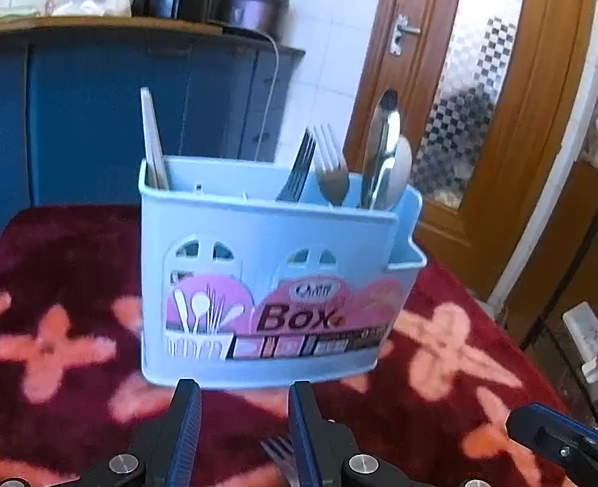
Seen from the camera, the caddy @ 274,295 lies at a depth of 217 mm.
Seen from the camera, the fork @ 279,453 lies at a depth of 204 mm.
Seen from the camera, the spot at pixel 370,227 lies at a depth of 217 mm.
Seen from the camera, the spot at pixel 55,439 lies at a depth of 167 mm.
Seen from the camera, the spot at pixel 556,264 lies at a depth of 1140 mm.
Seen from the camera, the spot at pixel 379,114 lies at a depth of 259 mm.
